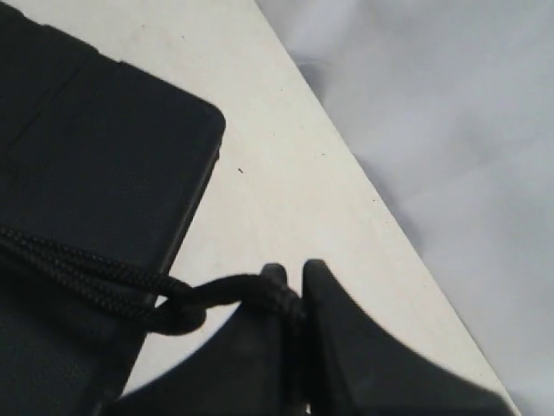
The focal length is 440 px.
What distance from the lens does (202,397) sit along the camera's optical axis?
0.058 m

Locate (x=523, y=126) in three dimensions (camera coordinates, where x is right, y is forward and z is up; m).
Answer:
(0.197, 0.352, 0.065)

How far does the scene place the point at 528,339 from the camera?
42.2 centimetres

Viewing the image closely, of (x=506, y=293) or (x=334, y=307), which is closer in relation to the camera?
(x=334, y=307)

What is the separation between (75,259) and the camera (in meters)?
0.105

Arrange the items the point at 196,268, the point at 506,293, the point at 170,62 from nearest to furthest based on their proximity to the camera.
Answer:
the point at 196,268 < the point at 170,62 < the point at 506,293

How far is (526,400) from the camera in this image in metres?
0.450

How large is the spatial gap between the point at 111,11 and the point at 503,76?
31.3cm

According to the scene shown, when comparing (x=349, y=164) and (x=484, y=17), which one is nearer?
(x=484, y=17)

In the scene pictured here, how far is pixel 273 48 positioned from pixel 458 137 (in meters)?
0.202

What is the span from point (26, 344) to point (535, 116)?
370 millimetres

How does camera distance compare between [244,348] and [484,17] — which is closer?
[244,348]

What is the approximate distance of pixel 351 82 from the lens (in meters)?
0.432

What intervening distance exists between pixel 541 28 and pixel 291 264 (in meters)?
0.255

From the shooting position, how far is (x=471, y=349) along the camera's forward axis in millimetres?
449

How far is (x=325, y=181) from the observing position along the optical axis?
0.415 metres

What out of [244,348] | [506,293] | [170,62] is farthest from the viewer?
[506,293]

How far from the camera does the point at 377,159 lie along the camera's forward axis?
0.450 meters

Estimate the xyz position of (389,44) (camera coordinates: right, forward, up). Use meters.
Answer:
(0.102, 0.393, 0.148)

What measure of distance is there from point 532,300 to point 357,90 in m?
0.252

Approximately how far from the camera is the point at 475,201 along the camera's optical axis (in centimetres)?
40.4

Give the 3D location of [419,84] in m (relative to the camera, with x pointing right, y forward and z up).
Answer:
(0.128, 0.392, 0.111)

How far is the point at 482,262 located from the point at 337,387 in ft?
1.337
